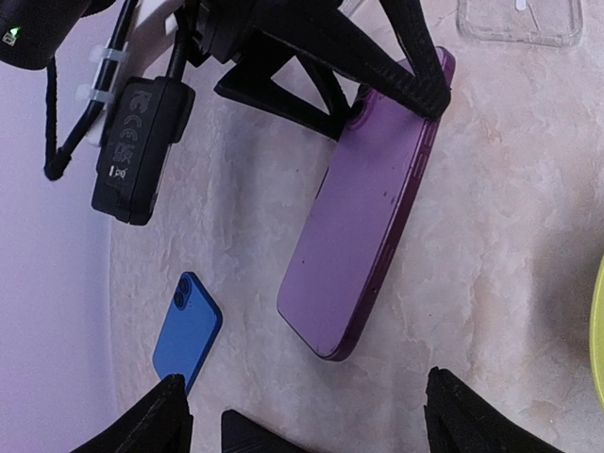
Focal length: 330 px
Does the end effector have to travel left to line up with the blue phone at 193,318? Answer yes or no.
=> Yes
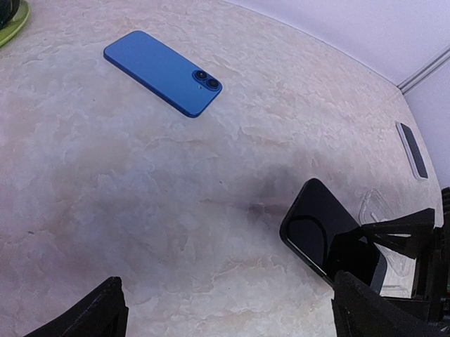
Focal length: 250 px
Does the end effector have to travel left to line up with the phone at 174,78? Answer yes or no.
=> Yes
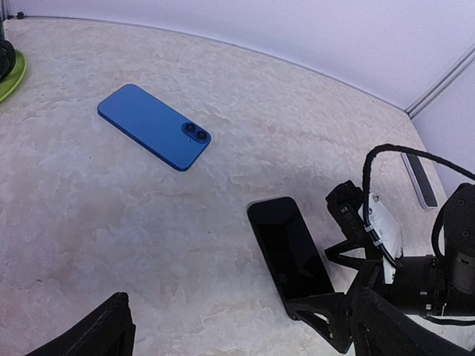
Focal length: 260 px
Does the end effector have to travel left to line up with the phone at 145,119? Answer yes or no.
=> Yes
